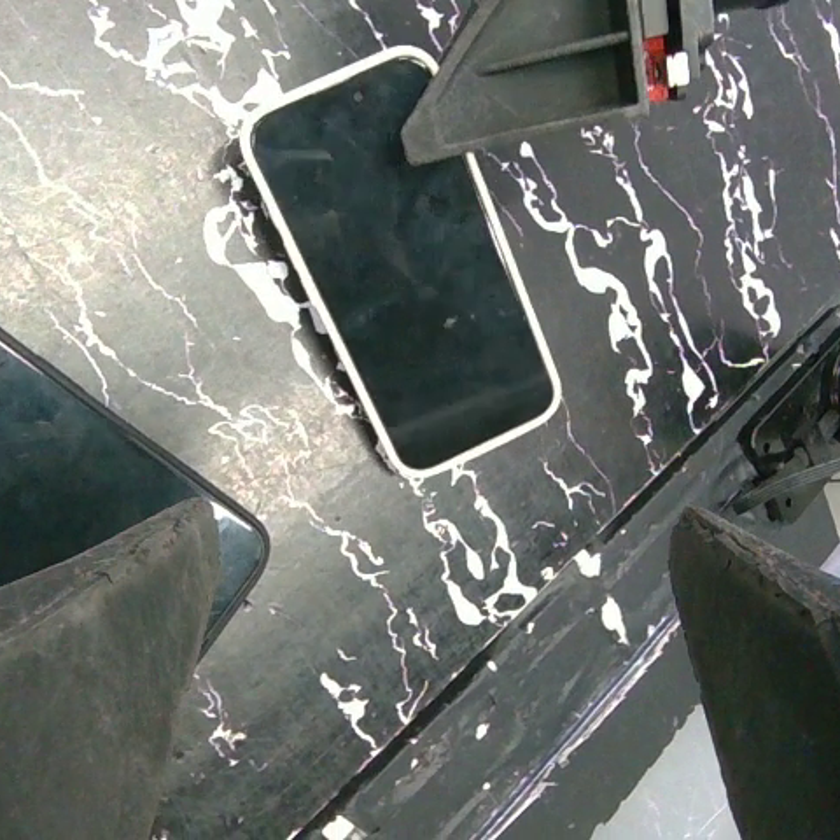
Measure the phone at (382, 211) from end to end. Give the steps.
True size ~ 16.0 cm
Opposite edges: (325, 78), (484, 450)
Apparent size = sqrt((484 - 325)**2 + (450 - 78)**2) = 405 px
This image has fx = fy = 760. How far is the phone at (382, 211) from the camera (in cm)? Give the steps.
Distance from the camera = focal length * true size / apparent size = 760 * 16.0 / 405 = 30.0 cm
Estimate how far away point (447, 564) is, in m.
0.329
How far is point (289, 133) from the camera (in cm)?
27.5
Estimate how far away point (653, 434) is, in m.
0.396
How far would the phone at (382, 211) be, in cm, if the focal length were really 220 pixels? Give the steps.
Distance from the camera = focal length * true size / apparent size = 220 * 16.0 / 405 = 8.7 cm
